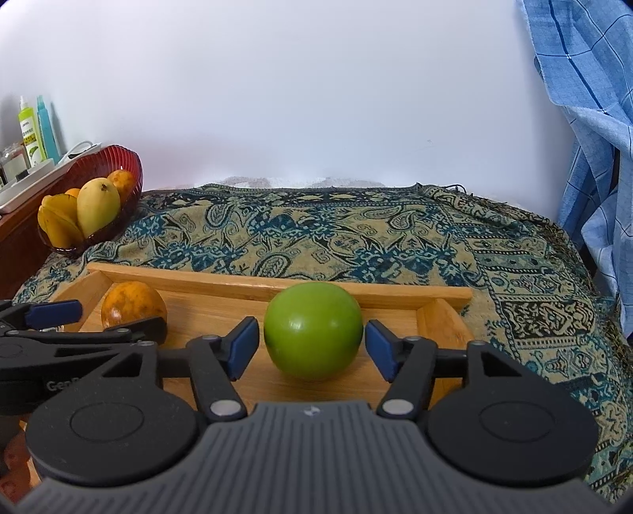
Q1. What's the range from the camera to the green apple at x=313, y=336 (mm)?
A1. 127 millimetres

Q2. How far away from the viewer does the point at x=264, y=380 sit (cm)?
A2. 17.7 centimetres

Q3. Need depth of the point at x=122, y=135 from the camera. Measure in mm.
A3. 523 millimetres

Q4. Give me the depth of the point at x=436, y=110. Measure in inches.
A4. 16.4 inches

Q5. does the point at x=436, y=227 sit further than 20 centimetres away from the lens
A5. yes

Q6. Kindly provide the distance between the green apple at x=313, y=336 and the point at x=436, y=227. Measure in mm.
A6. 262 millimetres

